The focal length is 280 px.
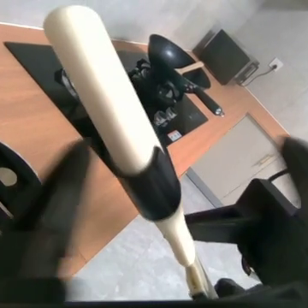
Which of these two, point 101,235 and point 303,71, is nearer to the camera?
point 101,235

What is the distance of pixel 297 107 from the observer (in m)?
1.730

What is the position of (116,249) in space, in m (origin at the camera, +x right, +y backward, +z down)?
(-0.211, -1.596, 0.542)

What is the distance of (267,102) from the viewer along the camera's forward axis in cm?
179.7

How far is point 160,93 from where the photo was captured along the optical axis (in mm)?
802

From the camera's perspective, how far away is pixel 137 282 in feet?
5.177

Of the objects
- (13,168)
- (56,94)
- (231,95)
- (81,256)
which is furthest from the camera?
(231,95)

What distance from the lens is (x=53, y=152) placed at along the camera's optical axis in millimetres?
507

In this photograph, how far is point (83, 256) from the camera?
17.14 inches

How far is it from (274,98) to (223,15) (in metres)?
0.657

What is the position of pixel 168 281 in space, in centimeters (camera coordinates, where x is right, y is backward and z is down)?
(9.4, -172.9, 79.2)

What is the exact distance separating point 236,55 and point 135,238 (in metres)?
1.220

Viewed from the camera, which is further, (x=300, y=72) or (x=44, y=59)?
(x=300, y=72)

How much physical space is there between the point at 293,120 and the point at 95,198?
163.8 centimetres

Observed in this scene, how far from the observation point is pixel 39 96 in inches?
22.16

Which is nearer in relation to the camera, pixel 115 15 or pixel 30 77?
pixel 30 77

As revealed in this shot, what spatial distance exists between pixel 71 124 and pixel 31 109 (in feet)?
0.260

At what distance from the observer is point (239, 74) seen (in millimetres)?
1580

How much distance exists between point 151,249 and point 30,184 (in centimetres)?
158.8

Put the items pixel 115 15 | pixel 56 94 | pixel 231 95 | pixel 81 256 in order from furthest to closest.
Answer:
1. pixel 231 95
2. pixel 115 15
3. pixel 56 94
4. pixel 81 256

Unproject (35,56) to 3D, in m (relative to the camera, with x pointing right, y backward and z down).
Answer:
(-0.257, -0.618, -0.211)

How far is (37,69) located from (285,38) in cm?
155.7

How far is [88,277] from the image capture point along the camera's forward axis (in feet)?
4.589
